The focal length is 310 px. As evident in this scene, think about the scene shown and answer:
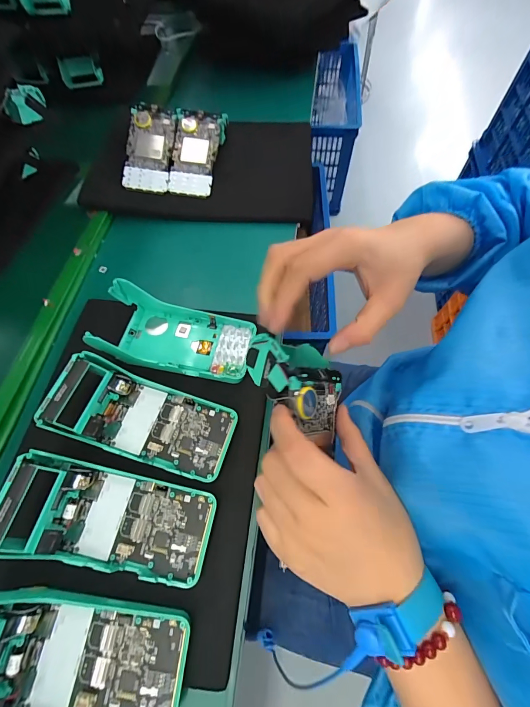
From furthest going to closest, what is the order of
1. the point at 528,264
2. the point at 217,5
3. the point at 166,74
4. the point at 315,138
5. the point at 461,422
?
the point at 315,138, the point at 166,74, the point at 217,5, the point at 528,264, the point at 461,422

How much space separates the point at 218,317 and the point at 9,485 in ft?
0.79

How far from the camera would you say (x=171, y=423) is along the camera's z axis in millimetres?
321

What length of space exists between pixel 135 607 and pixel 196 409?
0.552 feet

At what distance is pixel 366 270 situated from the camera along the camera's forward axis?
234 mm

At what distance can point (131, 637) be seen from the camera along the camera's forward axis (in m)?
0.25

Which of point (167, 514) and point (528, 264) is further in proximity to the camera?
point (167, 514)

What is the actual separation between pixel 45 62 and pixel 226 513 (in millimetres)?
788

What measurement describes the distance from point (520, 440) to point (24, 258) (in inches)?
27.48

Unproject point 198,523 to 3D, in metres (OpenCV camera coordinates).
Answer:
(-0.059, 0.152, 0.280)

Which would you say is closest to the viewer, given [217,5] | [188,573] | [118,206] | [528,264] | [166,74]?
[528,264]

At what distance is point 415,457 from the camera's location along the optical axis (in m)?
0.22

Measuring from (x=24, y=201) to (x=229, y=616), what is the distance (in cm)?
64.7

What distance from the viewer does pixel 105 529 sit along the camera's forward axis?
0.925 ft

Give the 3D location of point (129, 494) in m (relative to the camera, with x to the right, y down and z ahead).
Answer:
(-0.127, 0.132, 0.294)

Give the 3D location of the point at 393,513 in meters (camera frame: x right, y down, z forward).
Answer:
(0.086, 0.106, 0.208)

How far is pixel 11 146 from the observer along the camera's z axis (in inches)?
18.10

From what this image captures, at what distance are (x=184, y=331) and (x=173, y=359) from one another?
3.9 centimetres

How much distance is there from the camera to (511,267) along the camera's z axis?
240mm

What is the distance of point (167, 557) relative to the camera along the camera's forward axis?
0.27 metres

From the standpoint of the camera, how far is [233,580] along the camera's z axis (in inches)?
10.56

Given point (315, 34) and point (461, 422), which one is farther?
point (315, 34)

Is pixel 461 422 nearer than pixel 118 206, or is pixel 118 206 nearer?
pixel 461 422
